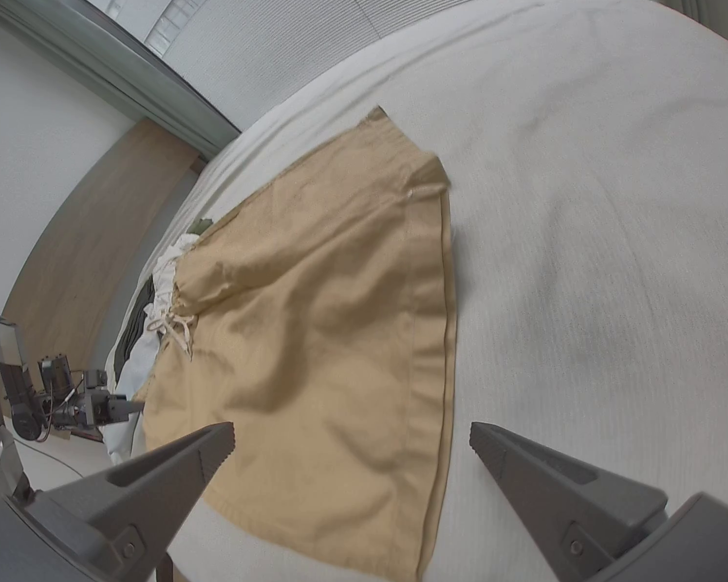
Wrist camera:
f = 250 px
distance from camera to point (391,70) in mm?
392 mm.

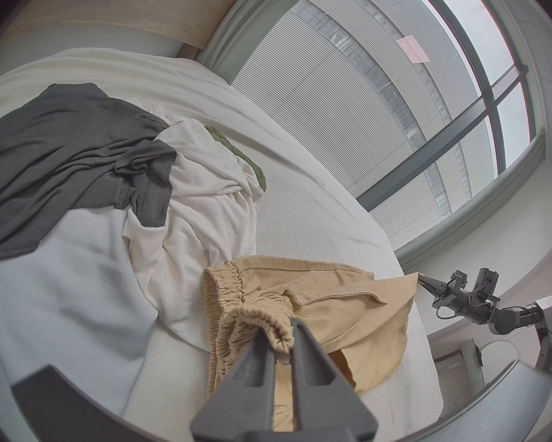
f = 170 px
distance from camera to point (274,285) in mm?
189 mm.

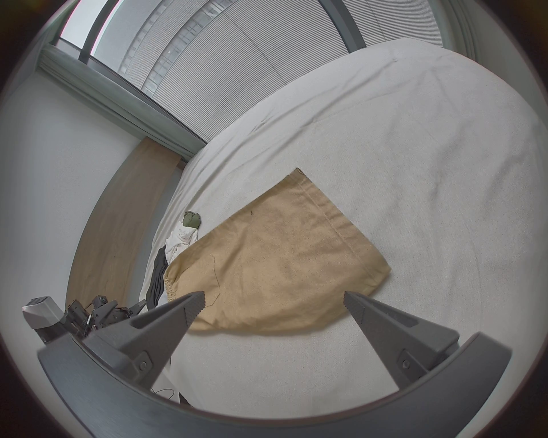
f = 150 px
distance from camera to point (183,141) in mm?
1029 mm.

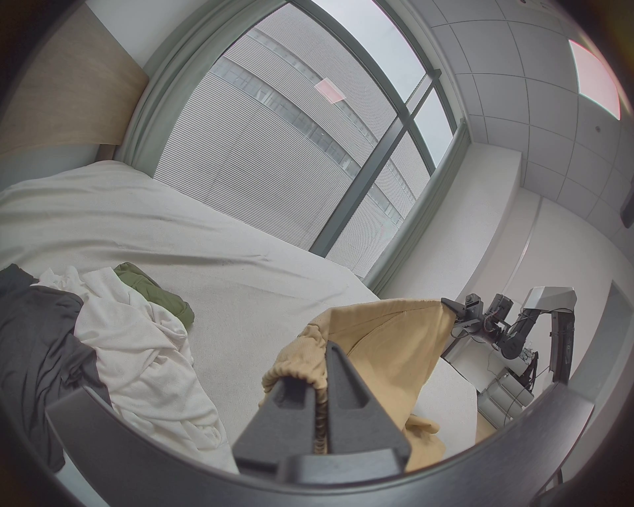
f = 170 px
distance from camera to point (189,387) in mm?
144 mm.

